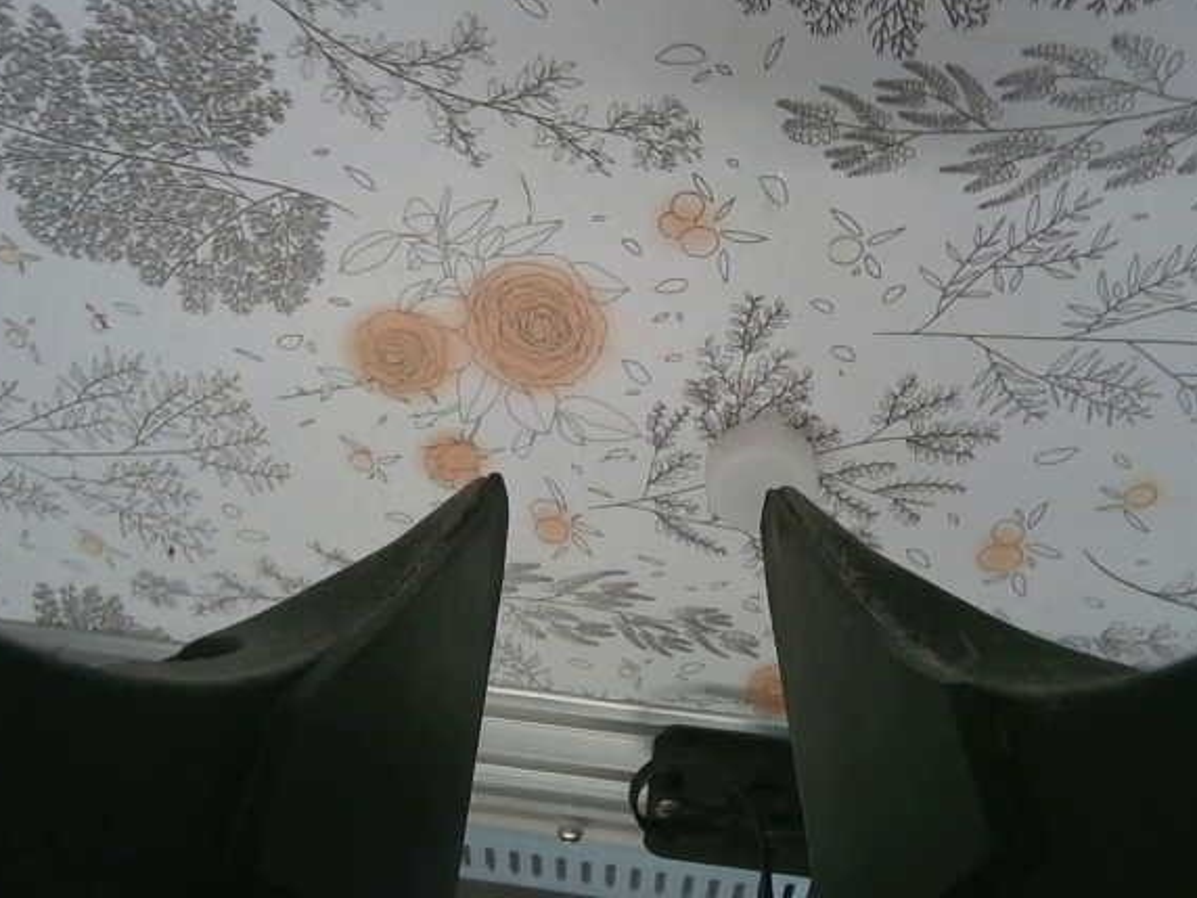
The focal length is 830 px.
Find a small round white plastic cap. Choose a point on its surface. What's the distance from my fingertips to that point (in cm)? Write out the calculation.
Where the fingertips would meet: pixel (632, 498), depth ≈ 14.9 cm
Small round white plastic cap: pixel (760, 457), depth ≈ 22.9 cm
Ahead = object depth − fingertip depth = 22.9 − 14.9 = 8.0 cm
Right of the fingertips ≈ 3.5 cm
Down from the fingertips ≈ -0.1 cm
Straight-line distance = √(ahead² + right² + down²) = √(8.0² + 3.5² + (-0.1)²) = 8.7 cm
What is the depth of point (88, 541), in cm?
29.0
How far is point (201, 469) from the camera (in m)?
0.27
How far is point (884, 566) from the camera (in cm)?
10.2
